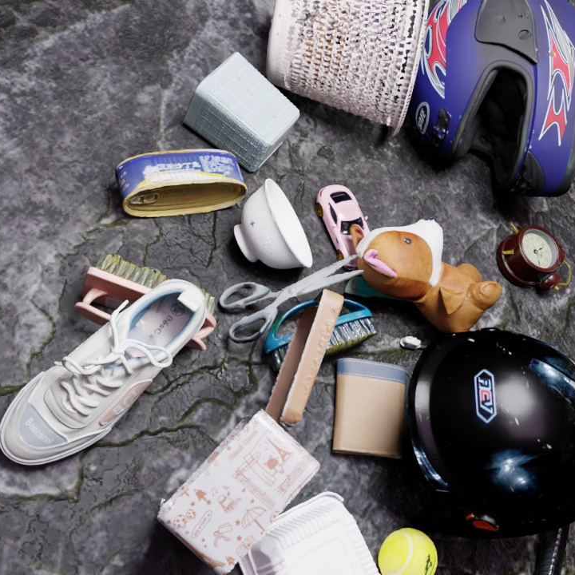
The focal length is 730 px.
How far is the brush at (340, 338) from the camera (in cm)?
88.4
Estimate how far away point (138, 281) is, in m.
0.775
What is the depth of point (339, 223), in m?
0.958
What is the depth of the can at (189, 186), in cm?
87.5
